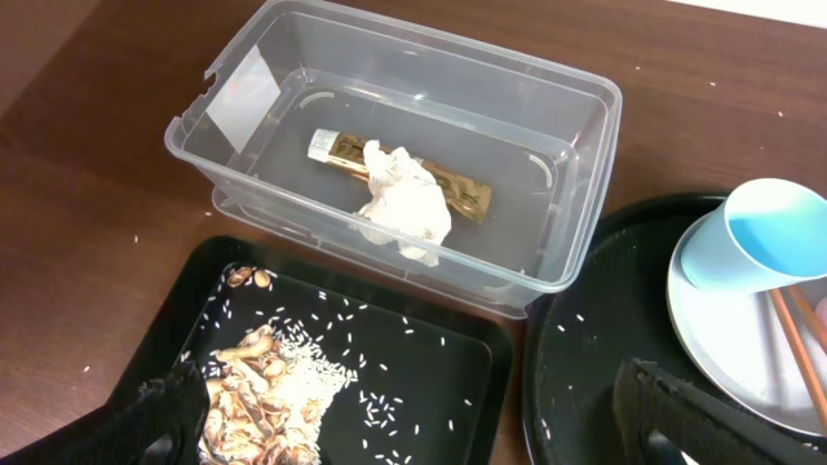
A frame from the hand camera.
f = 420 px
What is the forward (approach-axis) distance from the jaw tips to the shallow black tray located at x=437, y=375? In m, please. 0.182 m
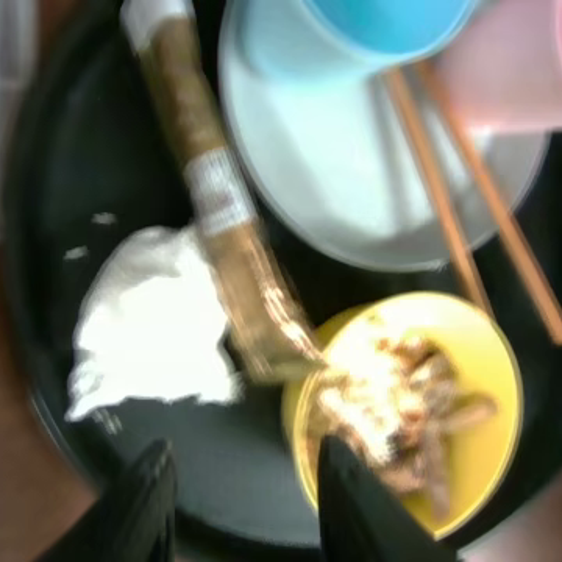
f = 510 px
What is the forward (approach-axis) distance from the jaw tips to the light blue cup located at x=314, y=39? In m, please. 0.129 m
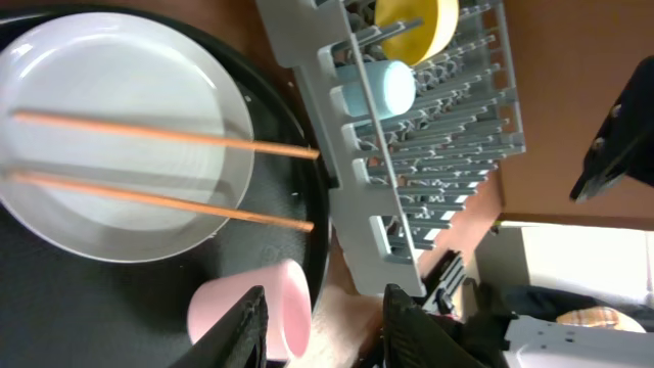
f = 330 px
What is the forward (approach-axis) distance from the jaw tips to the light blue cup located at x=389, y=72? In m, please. 0.288 m
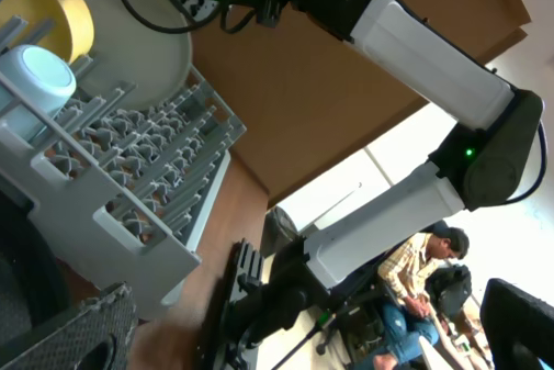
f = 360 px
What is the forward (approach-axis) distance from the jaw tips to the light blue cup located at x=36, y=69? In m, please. 0.263 m
